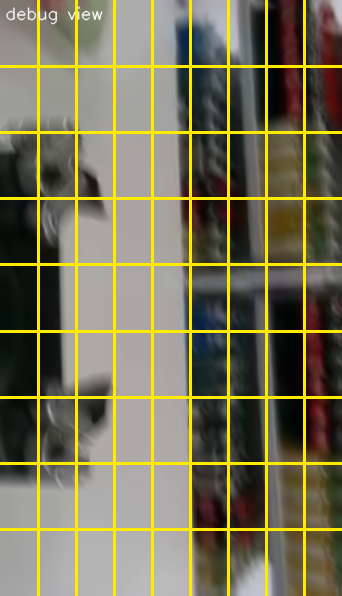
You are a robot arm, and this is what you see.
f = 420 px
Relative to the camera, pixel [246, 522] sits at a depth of 127cm.
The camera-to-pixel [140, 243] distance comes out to 49cm.
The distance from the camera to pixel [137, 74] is 51cm.
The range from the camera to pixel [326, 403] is 118cm.
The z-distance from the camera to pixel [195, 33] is 140cm.
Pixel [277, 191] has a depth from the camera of 126cm.
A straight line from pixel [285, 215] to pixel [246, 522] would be 94cm long.
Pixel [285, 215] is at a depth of 126cm.
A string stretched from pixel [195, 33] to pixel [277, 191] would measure 63cm.
